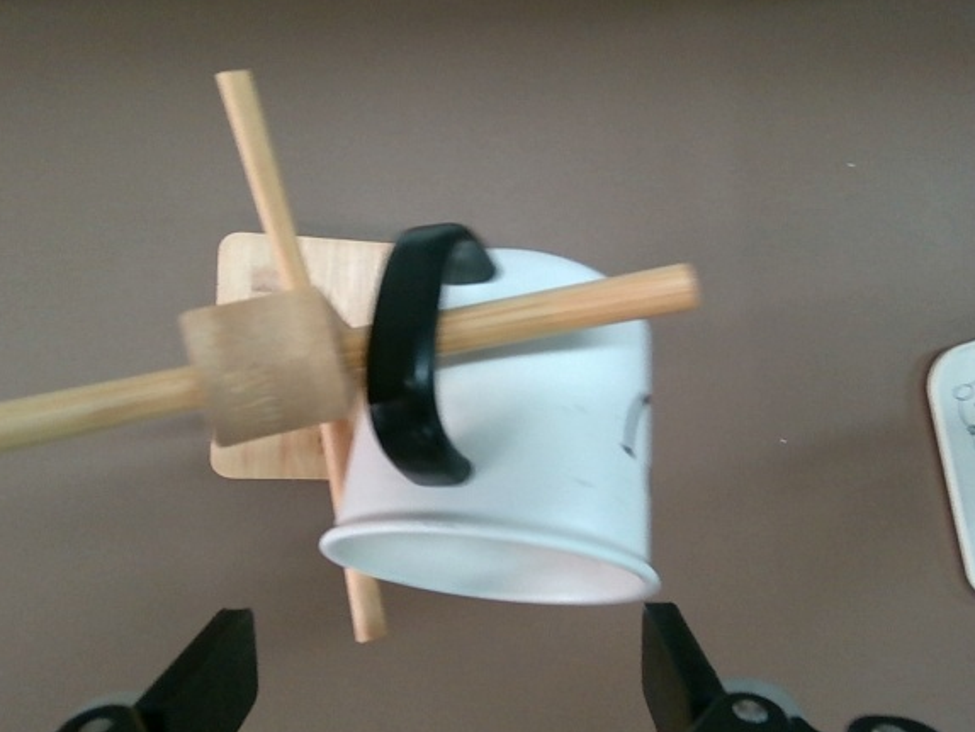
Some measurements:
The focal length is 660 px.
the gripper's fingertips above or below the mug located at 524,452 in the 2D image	below
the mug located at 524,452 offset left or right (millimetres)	right 17
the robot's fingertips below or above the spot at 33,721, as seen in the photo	above
